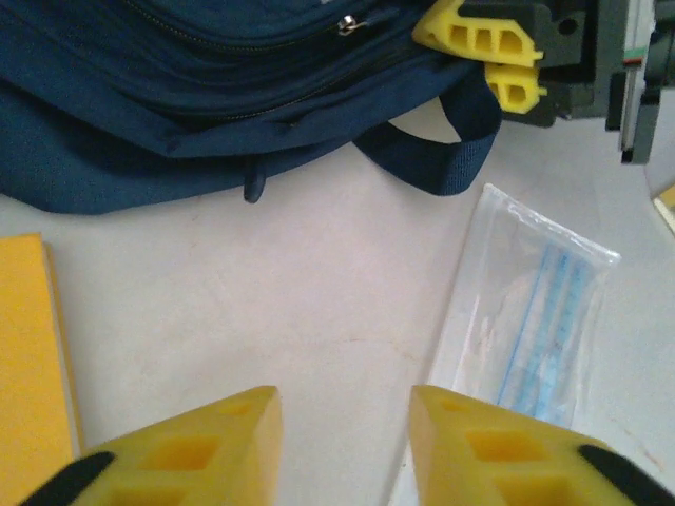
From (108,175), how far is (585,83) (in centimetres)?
19.0

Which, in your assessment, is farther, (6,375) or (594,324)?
(594,324)

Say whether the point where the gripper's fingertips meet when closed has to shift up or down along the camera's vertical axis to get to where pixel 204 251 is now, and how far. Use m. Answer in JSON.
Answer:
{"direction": "up", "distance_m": 0.035}

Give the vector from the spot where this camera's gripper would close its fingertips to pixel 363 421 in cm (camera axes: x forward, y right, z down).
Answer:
(8.0, 0.9, 3.6)

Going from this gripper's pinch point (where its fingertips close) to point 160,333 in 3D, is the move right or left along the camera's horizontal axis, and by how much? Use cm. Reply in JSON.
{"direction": "left", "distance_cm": 7.1}

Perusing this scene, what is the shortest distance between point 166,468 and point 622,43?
0.181 meters

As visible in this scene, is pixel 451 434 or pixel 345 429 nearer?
pixel 451 434

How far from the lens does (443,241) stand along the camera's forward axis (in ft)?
0.682

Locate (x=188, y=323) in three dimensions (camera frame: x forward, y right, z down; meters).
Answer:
(0.166, -0.060, 0.028)

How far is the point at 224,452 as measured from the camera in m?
0.064

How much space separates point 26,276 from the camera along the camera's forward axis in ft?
0.467

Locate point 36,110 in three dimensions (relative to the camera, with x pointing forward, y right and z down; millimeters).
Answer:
(151, -111, -52)

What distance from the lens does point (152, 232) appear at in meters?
0.172

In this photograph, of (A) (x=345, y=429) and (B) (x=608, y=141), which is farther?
(B) (x=608, y=141)

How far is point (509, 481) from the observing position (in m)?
0.058

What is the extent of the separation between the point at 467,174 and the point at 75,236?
164 mm

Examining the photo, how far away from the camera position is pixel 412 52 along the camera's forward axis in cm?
18.3

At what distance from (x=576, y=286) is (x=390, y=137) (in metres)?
0.129

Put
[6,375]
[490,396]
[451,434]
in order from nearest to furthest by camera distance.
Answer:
[451,434]
[6,375]
[490,396]

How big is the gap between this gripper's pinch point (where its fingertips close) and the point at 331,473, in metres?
0.090

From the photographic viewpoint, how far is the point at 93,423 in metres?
0.148

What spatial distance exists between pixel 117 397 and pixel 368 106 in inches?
5.90

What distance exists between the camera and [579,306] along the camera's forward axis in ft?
0.718

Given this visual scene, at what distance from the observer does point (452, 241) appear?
209 millimetres

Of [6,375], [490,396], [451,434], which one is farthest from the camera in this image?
[490,396]

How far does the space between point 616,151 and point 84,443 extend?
1.039 feet

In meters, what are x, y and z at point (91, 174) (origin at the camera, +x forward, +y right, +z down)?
(0.160, -0.096, -0.030)
